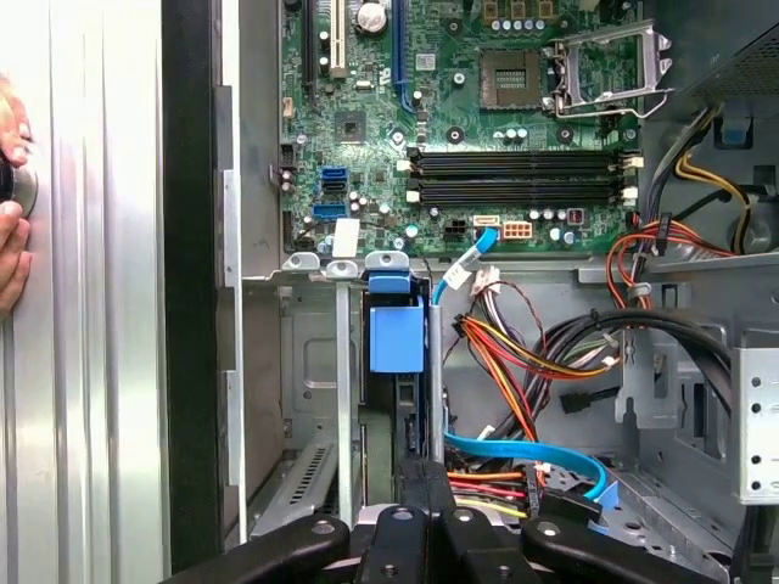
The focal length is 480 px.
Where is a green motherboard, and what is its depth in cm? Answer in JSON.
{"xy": [447, 79], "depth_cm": 32.7}
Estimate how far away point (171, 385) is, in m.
0.18
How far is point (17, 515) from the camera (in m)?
0.36
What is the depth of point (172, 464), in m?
0.18
